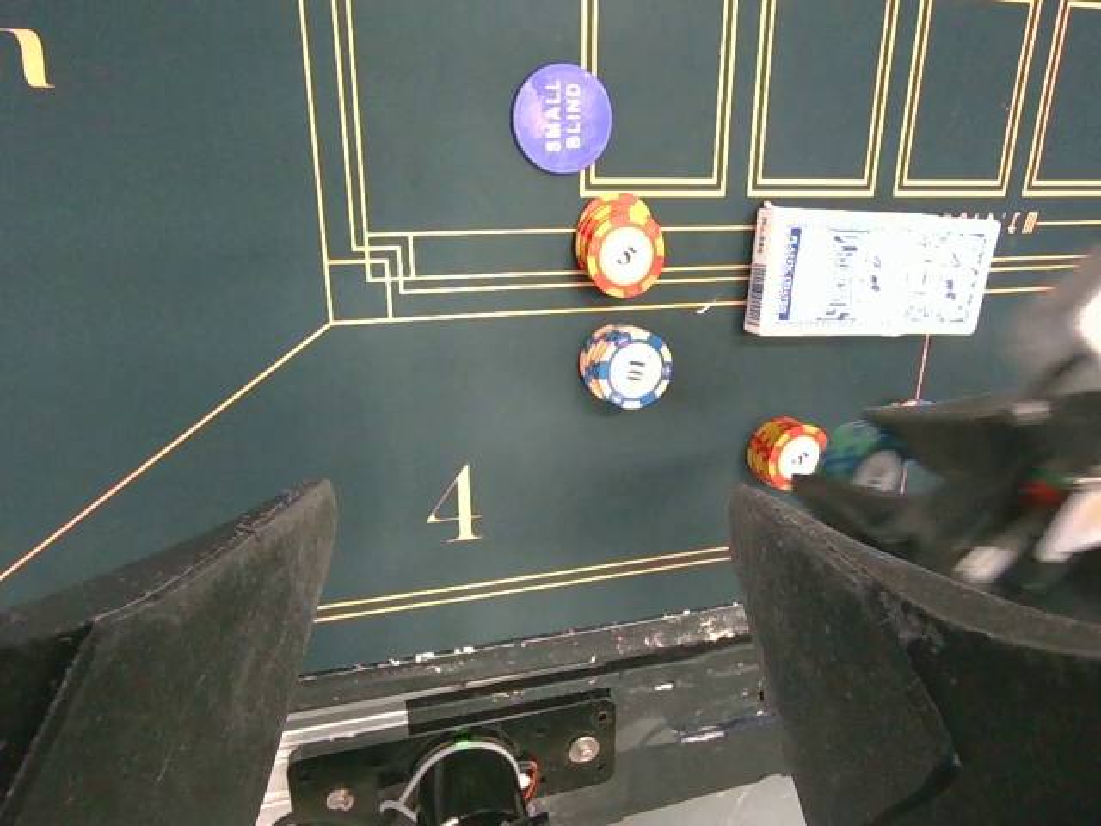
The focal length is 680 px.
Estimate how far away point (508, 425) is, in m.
0.35
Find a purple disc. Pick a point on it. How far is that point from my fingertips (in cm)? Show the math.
Where the fingertips would meet: at (529, 500), depth ≈ 14.9 cm
Purple disc: at (563, 107), depth ≈ 31.2 cm
Ahead = object depth − fingertip depth = 31.2 − 14.9 = 16.3 cm
Right of the fingertips ≈ 1.4 cm
Down from the fingertips ≈ -16.2 cm
Straight-line distance = √(ahead² + right² + down²) = √(16.3² + 1.4² + (-16.2)²) = 23.0 cm
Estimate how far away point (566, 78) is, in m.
0.31
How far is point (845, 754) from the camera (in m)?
0.10
